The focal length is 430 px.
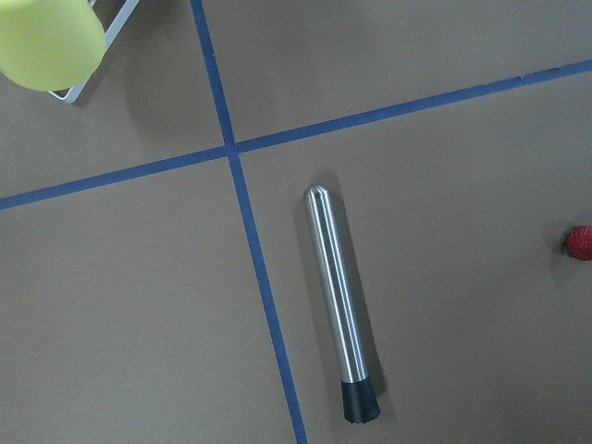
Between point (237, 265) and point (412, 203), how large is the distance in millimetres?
166

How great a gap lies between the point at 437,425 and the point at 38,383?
36.7 cm

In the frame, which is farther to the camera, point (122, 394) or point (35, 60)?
point (122, 394)

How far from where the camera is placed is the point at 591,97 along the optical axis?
15.09 inches

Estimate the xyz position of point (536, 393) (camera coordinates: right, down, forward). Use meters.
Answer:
(0.221, 0.156, 0.395)

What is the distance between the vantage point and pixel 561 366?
39.4 centimetres

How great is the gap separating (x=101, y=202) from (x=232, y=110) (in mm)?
142

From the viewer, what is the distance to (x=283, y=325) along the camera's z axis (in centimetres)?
39.0

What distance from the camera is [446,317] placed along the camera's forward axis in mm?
391

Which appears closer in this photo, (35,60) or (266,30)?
(35,60)

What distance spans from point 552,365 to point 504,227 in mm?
136

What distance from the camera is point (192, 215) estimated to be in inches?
15.13

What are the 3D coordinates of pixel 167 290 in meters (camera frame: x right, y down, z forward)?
(-0.116, 0.060, 0.387)

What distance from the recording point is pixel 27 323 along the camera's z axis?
1.269 feet

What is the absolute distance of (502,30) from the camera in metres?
0.38

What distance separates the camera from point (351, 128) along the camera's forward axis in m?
0.38

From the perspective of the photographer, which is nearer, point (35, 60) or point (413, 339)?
point (35, 60)

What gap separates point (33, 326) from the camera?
0.39 metres

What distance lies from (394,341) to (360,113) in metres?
0.21

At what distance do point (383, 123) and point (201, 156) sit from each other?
0.540 feet

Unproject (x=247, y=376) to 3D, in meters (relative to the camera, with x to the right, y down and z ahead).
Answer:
(-0.045, 0.139, 0.391)
